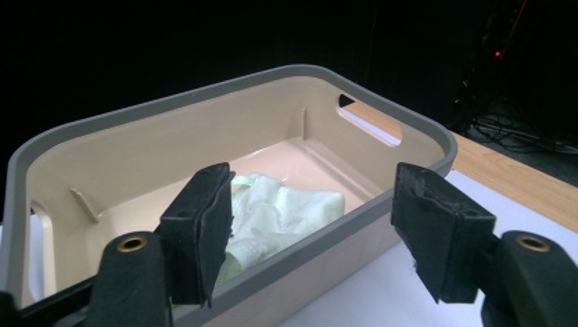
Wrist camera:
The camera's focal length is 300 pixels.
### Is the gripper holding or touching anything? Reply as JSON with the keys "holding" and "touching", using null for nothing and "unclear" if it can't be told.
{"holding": null, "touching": "unclear"}

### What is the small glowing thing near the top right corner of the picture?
It is a small red light.

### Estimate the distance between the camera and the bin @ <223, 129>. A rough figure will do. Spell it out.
Thirty-one centimetres

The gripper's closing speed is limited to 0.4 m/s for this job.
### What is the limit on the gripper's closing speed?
0.4 m/s

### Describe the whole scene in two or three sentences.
A beige plastic bin with a grey rim and handle cutouts sits on a white surface, with a crumpled pale green cloth inside it. Two dark gripper fingers are in the foreground. The background is mostly black, with a strip of wood, some cables and a small red light on the right.

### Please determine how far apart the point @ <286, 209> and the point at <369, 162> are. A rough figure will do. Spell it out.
Eleven centimetres

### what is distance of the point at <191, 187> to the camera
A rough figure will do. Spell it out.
Eight centimetres

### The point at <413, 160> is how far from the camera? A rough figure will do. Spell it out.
Twenty-five centimetres

